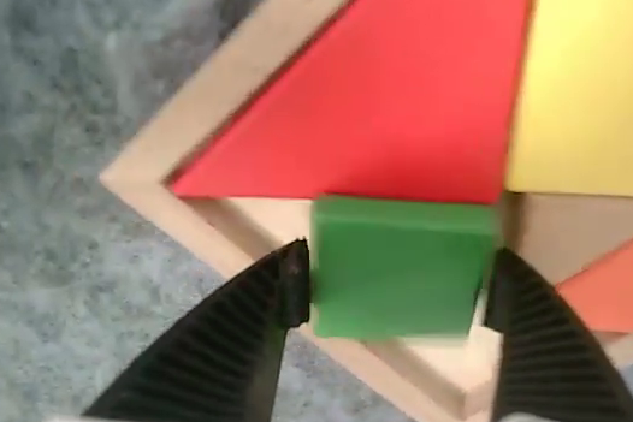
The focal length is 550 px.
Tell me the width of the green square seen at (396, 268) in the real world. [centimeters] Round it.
about 4 centimeters
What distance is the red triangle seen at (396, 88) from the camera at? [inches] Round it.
about 4 inches
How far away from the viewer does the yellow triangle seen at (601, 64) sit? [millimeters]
about 103 millimeters
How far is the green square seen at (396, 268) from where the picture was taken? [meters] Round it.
about 0.12 meters
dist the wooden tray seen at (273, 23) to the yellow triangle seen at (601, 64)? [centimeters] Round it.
about 6 centimeters
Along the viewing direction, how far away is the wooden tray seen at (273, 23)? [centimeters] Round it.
about 10 centimeters
